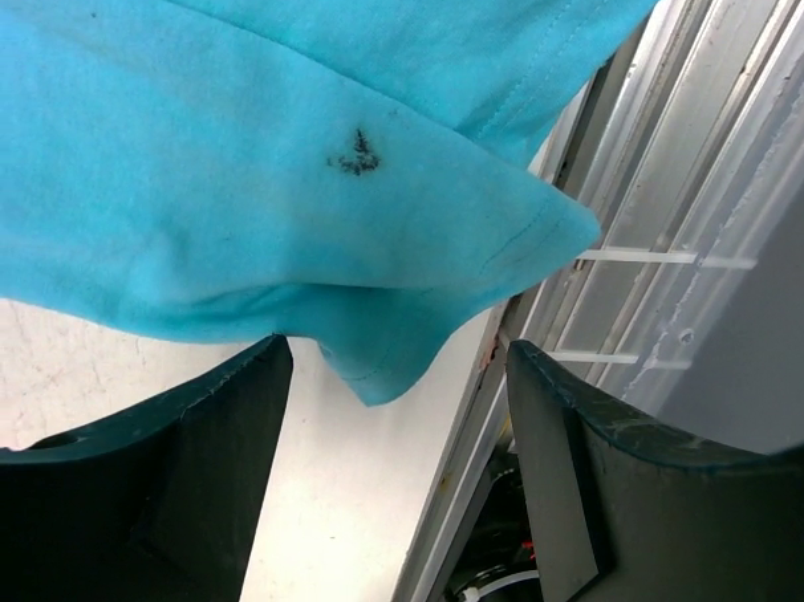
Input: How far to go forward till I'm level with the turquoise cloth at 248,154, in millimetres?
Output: 27 mm
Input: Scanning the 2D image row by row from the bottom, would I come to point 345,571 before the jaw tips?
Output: yes
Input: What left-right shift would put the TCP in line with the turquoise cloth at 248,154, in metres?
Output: left 0.04 m
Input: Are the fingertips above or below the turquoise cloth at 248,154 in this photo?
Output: below
